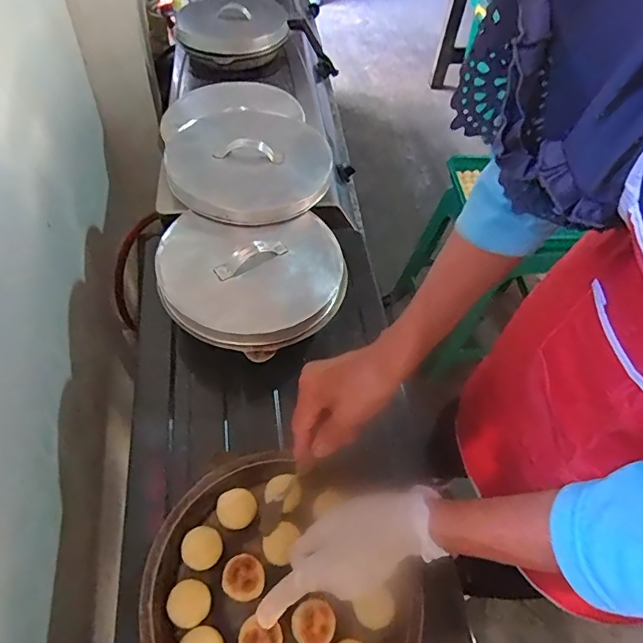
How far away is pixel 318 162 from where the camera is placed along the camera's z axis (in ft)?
2.450

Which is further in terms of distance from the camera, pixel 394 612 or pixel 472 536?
pixel 394 612

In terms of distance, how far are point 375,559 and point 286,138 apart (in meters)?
0.633

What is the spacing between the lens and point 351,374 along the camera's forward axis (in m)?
0.404

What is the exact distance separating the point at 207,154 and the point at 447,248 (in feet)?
1.515

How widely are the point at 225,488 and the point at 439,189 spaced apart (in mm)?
1478

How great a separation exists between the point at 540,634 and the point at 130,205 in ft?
4.750

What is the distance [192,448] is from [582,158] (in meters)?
0.537

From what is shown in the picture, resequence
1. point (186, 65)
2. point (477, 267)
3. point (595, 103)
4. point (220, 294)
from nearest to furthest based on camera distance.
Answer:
point (595, 103)
point (477, 267)
point (220, 294)
point (186, 65)

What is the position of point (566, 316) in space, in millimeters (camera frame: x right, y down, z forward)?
(260, -5, 505)

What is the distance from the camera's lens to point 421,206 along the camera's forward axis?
172.1cm

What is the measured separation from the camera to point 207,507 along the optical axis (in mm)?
502

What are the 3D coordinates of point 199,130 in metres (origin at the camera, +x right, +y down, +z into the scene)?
(-0.200, -0.312, 0.768)

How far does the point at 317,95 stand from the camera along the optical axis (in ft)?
3.905

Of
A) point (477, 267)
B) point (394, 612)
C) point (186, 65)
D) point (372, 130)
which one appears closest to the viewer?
point (477, 267)

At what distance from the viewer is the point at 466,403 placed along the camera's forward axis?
79.8 centimetres

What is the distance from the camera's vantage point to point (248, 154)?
73.7 cm

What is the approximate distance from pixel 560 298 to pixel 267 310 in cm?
34.2

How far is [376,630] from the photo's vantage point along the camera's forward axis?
1.479ft

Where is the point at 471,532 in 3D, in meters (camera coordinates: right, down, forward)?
(0.116, 0.164, 0.362)

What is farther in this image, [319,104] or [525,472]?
[319,104]

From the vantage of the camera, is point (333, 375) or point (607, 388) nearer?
point (333, 375)

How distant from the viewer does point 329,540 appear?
0.400 metres
